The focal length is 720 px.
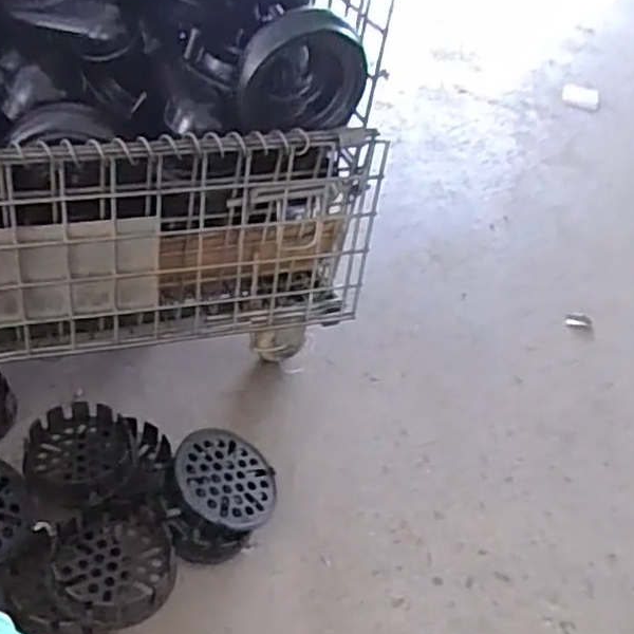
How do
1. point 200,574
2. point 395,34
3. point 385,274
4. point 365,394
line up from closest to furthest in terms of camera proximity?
1. point 200,574
2. point 365,394
3. point 385,274
4. point 395,34

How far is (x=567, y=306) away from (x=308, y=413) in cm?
56.0

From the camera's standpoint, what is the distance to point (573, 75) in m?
2.132

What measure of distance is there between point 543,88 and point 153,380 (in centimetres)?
145.4

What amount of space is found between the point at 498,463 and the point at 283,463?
0.990 ft

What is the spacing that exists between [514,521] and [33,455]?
0.610 m

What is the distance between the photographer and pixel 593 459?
1039mm

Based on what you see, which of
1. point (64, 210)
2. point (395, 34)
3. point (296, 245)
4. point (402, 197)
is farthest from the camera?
point (395, 34)

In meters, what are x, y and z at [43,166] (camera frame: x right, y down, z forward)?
(-0.263, -0.145, 0.680)

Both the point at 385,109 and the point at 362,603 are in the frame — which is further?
the point at 385,109

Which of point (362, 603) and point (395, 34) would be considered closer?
point (362, 603)

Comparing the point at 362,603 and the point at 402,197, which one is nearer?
the point at 362,603

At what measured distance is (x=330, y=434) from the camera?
1007 millimetres

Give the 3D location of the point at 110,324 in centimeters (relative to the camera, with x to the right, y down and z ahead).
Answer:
(-25.5, 1.0, 87.2)

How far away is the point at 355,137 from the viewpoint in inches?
32.30

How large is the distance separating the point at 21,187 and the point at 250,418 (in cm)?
46.2

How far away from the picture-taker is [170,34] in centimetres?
85.7

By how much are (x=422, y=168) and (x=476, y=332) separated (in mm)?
531

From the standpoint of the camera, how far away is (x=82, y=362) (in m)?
1.013

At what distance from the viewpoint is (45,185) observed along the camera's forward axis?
0.690 metres

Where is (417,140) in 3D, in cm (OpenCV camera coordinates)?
(22.8, -40.4, 170.4)

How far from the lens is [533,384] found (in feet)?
3.765

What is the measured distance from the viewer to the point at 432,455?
1001 millimetres
